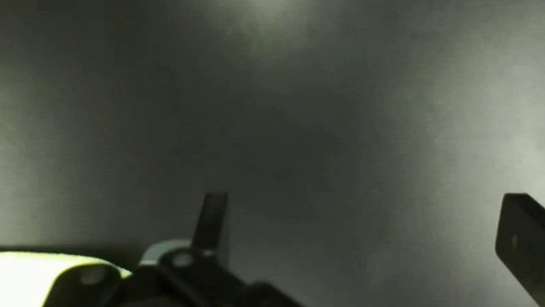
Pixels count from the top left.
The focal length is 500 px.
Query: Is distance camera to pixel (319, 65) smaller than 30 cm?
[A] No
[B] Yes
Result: [A] No
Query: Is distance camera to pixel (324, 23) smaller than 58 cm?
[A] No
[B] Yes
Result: [B] Yes
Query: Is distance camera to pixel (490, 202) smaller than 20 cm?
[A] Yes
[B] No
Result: [B] No
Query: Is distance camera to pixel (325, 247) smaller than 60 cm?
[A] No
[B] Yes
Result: [B] Yes
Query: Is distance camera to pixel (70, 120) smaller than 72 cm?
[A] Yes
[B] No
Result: [A] Yes
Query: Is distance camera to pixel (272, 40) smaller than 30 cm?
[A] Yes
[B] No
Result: [B] No
